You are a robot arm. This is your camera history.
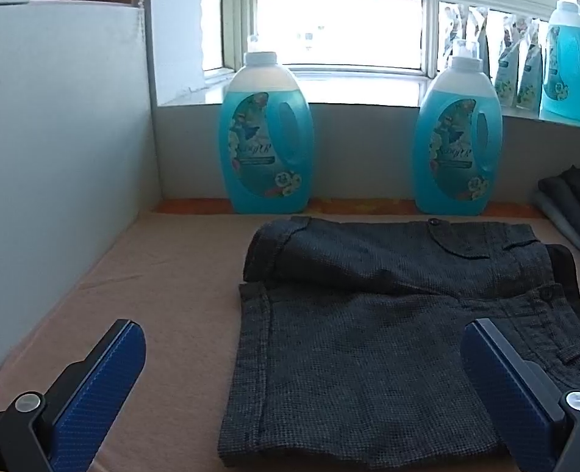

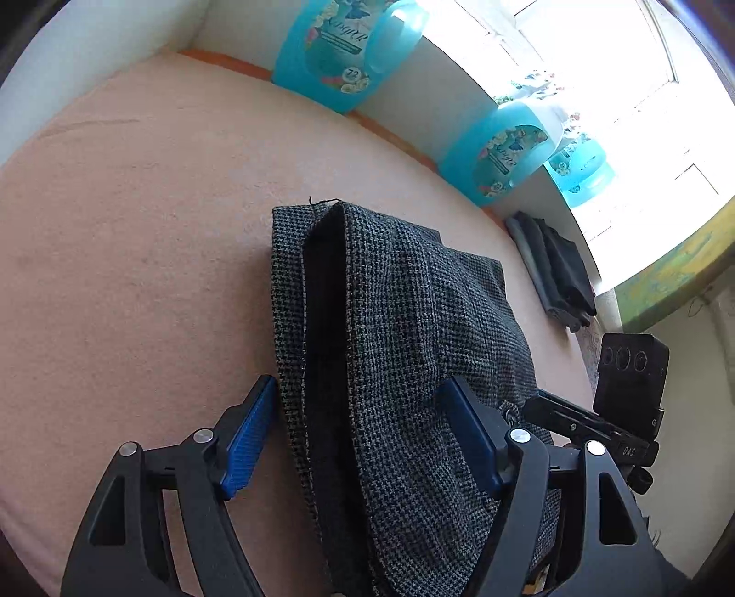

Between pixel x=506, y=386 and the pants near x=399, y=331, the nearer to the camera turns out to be the pants near x=399, y=331.
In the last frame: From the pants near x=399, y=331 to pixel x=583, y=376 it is 31 in.
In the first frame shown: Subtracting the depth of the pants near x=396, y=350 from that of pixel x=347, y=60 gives 39 in.
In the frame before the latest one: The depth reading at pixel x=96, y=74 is 19 in.
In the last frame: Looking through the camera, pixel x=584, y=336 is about 41 in away.
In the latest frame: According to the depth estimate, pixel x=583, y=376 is 23 in from the camera.
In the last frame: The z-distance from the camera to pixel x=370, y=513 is 3 in.
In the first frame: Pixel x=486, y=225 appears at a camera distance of 21 in.
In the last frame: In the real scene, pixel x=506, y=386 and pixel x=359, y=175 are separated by 9 in, point to point.
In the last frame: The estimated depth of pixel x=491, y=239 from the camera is 18 in.
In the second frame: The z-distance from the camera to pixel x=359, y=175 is 11 in.
